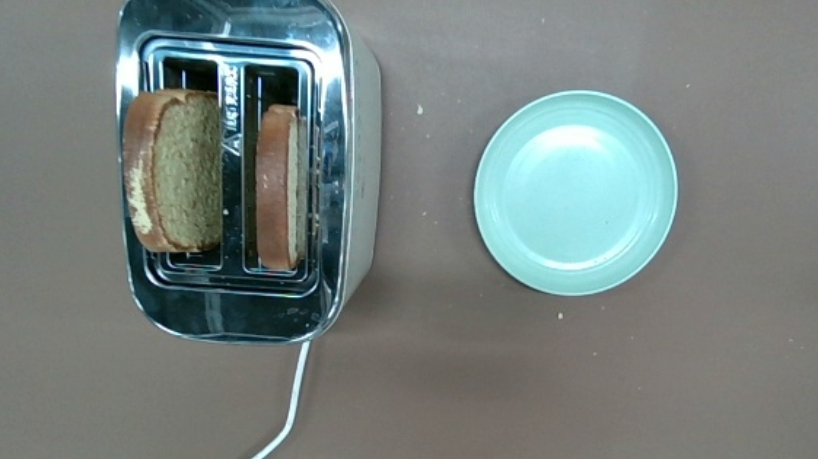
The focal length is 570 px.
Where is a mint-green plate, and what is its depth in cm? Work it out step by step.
Location: (575, 194)
Endpoints: (474, 193), (677, 193)
Span in pixels = 677 - 474 = 203 px
Real span ≈ 19.8 cm
Distance = focal length × real span / span in pixels = 570 × 19.8 / 203 = 55.6 cm
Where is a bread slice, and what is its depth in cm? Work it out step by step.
Location: (172, 124)
Endpoints: (170, 89), (173, 251)
Span in pixels = √((173 - 170)² + (251 - 89)²) = 162 px
Real span ≈ 10.0 cm
Distance = focal length × real span / span in pixels = 570 × 10.0 / 162 = 35.2 cm
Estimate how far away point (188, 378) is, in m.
0.595
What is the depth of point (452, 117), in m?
0.548
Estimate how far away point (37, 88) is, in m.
0.526
